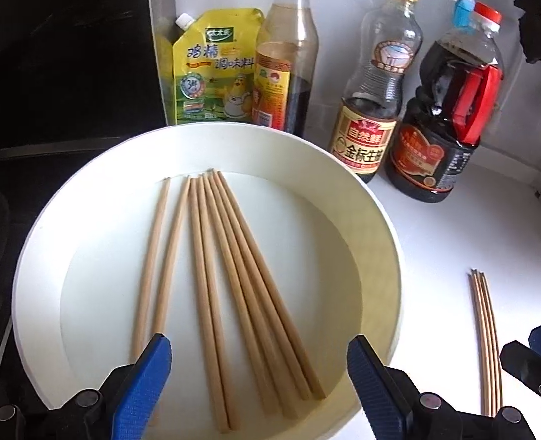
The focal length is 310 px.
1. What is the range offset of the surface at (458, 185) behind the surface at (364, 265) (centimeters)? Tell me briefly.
That's about 15.3 centimetres.
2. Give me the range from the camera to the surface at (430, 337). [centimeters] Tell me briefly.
Close to 24.7 centimetres.
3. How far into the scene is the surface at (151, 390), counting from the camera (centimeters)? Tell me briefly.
The camera is 8.4 centimetres from the surface at (151, 390).
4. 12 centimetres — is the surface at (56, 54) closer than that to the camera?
no
